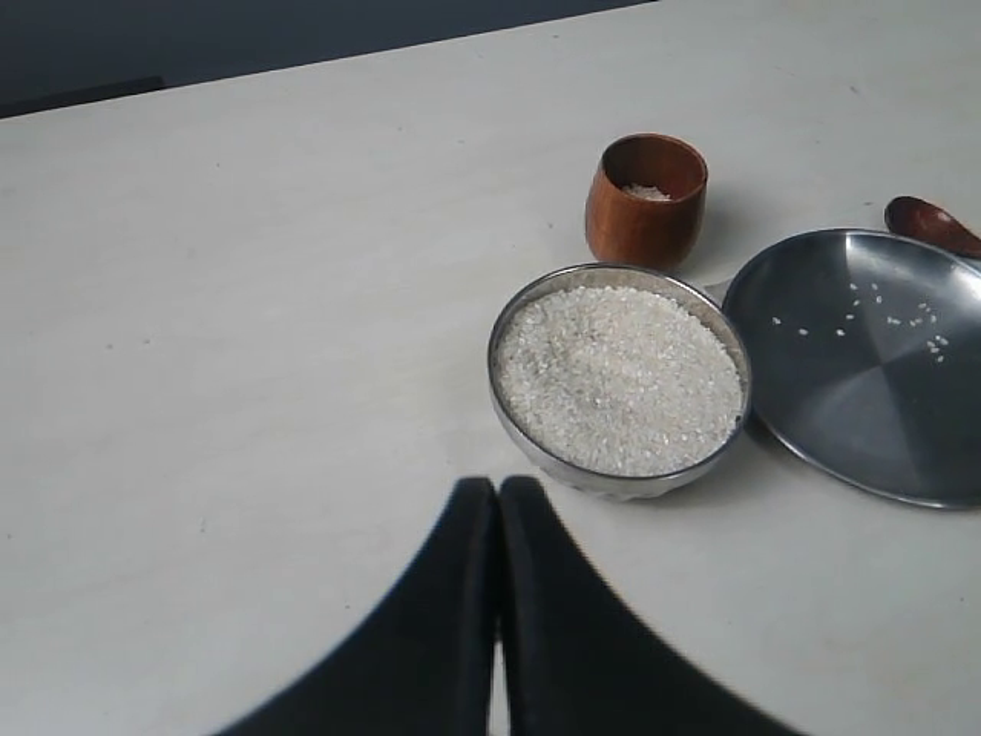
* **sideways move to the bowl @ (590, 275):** right 6 centimeters
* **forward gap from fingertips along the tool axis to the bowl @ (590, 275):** 32 centimeters
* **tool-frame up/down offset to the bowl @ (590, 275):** down 5 centimeters
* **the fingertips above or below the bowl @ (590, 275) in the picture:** below
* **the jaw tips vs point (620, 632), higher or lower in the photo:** higher
